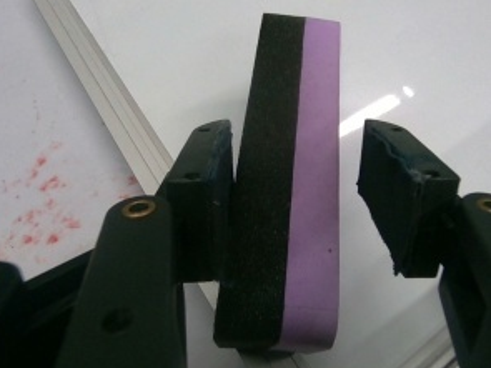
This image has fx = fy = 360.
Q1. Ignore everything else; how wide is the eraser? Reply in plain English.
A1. Edge to edge, the eraser spans 30 millimeters.

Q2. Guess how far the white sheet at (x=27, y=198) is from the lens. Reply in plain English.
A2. The camera's distance to the white sheet comes out to 159 millimeters.

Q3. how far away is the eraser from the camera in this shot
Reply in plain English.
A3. Seen from the camera, the eraser lies at a depth of 107 millimeters.

